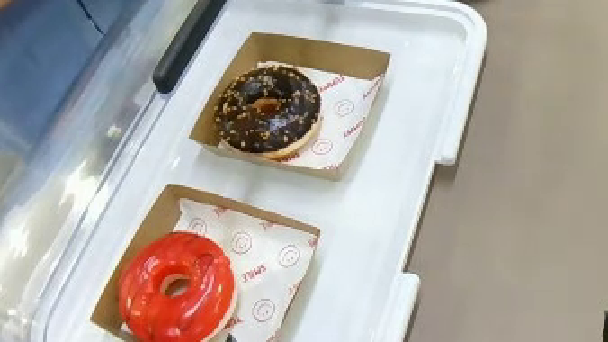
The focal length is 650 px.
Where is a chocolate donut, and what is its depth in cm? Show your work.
Position in the image: (268, 108)
Edge pixels: (216, 111), (319, 111)
Size in pixels = 319 - 216 = 103 px
Physical size ≈ 8.9 cm
Depth = focal length × physical size / size in pixels = 650 × 8.9 / 103 = 56.2 cm
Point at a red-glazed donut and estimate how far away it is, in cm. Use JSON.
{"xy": [180, 321], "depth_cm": 44.0}
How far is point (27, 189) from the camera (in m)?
0.339
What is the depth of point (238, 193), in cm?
53.5
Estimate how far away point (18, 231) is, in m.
0.323
